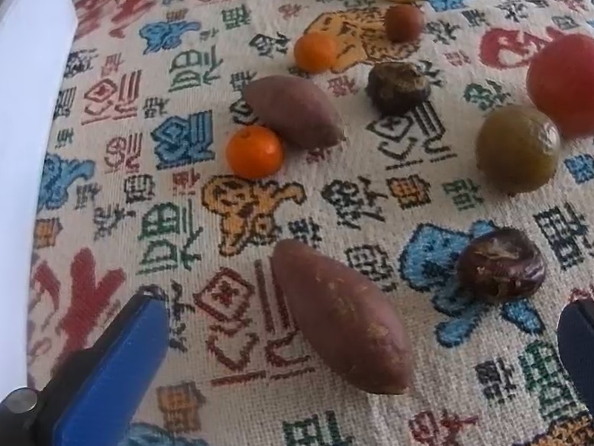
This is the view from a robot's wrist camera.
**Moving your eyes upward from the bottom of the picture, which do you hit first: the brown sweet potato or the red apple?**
The brown sweet potato.

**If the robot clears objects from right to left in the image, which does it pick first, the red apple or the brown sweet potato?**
The red apple.

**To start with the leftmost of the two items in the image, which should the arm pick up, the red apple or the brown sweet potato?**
The brown sweet potato.

